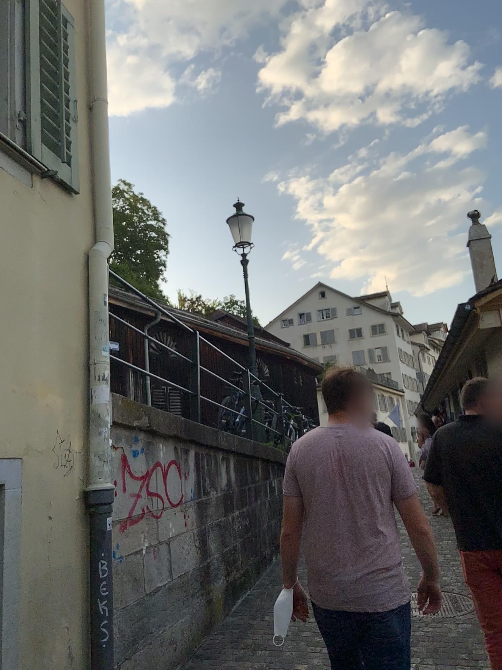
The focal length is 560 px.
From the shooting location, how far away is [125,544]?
3.37 metres

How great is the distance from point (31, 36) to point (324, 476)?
2698 millimetres

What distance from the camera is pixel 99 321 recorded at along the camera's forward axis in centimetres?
318

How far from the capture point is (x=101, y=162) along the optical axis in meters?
3.63

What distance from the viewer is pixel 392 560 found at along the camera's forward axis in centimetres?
214

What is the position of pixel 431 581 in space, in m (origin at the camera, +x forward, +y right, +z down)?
(2.23, 0.71, 0.98)

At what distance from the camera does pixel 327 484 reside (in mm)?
2229

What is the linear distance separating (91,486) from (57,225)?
1.42 metres

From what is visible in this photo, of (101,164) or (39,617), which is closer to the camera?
(39,617)

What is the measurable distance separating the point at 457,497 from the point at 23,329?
2351 millimetres

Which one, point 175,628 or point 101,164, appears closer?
point 101,164

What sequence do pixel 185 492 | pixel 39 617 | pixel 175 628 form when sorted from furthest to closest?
pixel 185 492 > pixel 175 628 > pixel 39 617

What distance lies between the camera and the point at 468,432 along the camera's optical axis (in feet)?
9.75

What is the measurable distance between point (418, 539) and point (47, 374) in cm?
185

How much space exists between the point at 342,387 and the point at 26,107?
211cm

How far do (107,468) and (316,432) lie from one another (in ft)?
4.38

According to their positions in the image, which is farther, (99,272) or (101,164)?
(101,164)

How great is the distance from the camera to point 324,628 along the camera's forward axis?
221 cm

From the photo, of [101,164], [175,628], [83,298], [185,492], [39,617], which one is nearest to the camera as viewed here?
[39,617]

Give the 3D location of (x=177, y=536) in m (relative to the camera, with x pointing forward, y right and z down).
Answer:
(4.22, -0.56, 1.52)

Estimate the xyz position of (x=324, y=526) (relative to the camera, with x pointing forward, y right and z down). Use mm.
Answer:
(2195, 282, 753)

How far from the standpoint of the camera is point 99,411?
309 centimetres

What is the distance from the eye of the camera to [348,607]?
2098 millimetres
